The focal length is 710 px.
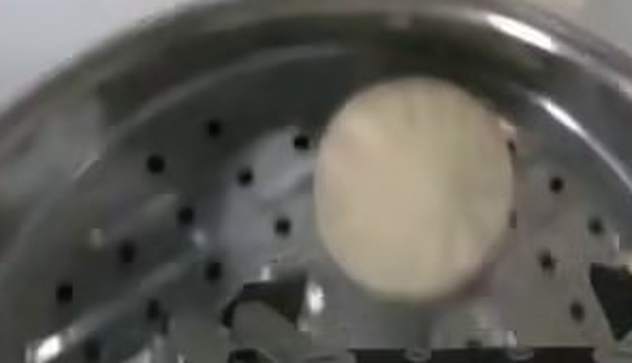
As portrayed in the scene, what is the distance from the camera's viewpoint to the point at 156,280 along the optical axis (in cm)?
27.4

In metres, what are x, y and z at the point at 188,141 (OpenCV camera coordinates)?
(-0.047, -0.015, 0.275)

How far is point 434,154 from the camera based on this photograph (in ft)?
0.753

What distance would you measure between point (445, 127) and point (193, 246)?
0.106m

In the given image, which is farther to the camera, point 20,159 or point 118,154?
point 118,154

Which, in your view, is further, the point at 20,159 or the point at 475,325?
the point at 475,325

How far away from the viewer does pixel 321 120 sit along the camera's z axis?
0.903 ft

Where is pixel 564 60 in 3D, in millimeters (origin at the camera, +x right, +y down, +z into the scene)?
(78, -37, 210)

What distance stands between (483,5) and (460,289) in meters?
0.116

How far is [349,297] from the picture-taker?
276mm

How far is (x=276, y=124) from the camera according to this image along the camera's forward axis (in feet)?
0.903

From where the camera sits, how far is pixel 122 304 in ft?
0.896

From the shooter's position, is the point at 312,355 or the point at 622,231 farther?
the point at 622,231

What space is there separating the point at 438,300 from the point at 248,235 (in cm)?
7.6

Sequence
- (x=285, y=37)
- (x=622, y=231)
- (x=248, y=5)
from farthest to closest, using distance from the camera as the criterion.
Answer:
(x=622, y=231) > (x=285, y=37) > (x=248, y=5)

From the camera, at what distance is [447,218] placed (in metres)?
0.231

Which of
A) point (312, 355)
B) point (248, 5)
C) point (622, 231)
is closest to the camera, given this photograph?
point (312, 355)

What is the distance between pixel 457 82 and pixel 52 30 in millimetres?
278

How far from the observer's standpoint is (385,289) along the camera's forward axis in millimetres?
250

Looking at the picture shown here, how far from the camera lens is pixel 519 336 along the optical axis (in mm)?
271

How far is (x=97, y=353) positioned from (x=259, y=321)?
0.120 metres

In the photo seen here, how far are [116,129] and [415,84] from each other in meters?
0.109

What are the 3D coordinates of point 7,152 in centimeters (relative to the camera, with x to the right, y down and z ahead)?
(-8.6, -0.9, 21.3)
